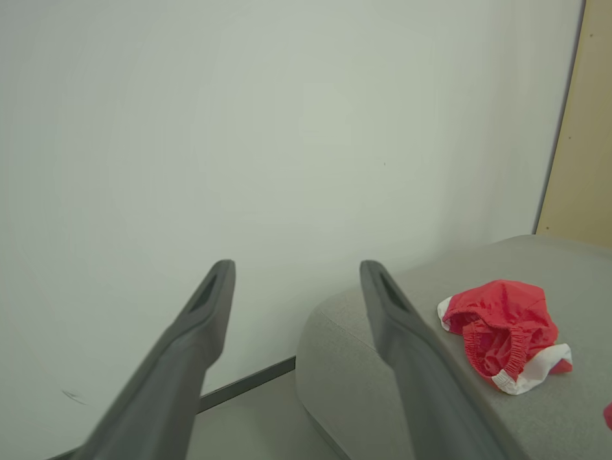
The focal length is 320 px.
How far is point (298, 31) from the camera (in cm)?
72.8
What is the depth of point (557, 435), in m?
0.368
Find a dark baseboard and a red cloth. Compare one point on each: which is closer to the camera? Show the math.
Dark baseboard: at (233, 390), depth ≈ 89.6 cm
Red cloth: at (498, 313), depth ≈ 49.1 cm
Comparison: 49.1 < 89.6
Answer: red cloth
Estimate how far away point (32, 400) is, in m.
0.615
